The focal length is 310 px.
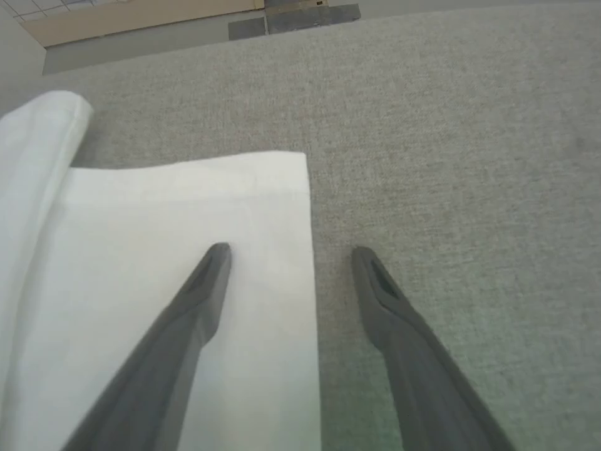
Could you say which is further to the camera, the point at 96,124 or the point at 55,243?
the point at 96,124

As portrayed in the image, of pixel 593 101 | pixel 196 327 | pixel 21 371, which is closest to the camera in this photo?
pixel 196 327

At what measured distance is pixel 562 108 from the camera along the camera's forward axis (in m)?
0.127

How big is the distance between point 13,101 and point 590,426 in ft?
0.870

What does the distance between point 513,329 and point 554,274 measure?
0.024 metres

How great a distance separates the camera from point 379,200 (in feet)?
0.373

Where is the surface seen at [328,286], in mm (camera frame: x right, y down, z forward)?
(9, 20, 104)

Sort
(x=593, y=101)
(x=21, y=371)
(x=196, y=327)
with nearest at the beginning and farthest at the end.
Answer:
(x=196, y=327)
(x=21, y=371)
(x=593, y=101)

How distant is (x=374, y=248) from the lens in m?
0.108

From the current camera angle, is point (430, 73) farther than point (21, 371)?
Yes

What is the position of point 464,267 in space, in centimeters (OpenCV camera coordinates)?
(5.4, 1.4, 10.5)

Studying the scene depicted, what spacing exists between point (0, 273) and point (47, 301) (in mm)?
18

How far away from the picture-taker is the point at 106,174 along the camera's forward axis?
0.120m

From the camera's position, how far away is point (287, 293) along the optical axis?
0.101 m

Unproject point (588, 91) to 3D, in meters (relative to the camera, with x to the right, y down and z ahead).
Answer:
(0.119, -0.055, 0.130)

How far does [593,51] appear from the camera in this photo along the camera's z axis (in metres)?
0.137

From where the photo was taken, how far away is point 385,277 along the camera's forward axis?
0.091m

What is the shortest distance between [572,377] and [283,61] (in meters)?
0.157

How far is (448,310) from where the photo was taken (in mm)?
100

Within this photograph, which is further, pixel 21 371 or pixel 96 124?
pixel 96 124

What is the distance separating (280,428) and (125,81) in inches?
6.29

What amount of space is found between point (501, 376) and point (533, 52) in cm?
13.5

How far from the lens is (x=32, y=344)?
98 millimetres
